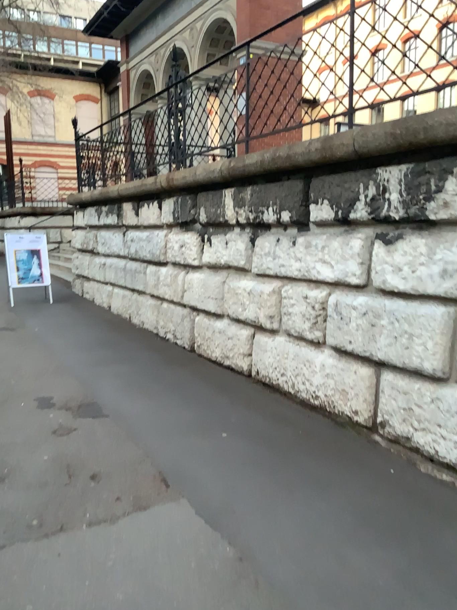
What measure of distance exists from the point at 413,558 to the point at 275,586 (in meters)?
0.64

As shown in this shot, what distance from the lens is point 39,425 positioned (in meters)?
3.74

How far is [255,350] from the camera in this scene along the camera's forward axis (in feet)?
15.2

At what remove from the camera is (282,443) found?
349 centimetres

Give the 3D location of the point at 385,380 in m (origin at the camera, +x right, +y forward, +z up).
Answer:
(0.99, 3.39, -0.48)

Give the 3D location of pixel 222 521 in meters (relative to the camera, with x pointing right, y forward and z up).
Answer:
(-0.03, 2.63, -1.06)

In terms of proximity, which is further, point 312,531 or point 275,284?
point 275,284

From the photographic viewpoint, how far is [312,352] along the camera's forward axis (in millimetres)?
4001

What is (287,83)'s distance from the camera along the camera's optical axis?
4279 millimetres

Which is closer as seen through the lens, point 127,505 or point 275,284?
point 127,505

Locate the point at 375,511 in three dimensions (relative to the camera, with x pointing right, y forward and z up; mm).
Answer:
(743, 2716, -1041)

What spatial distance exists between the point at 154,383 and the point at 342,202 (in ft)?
7.31

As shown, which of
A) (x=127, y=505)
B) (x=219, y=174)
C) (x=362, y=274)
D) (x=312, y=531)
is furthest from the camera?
(x=219, y=174)

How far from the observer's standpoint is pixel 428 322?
10.1 feet

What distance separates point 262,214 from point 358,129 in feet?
4.29

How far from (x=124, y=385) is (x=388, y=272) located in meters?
2.44

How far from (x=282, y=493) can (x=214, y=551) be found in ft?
2.01

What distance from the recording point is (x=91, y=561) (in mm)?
2315

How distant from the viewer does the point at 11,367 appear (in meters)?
4.98

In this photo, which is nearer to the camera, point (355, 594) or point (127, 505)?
point (355, 594)

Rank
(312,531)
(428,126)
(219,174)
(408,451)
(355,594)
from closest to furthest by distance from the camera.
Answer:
1. (355,594)
2. (312,531)
3. (428,126)
4. (408,451)
5. (219,174)

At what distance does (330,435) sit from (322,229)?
1.46 meters

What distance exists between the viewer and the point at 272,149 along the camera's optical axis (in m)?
4.29
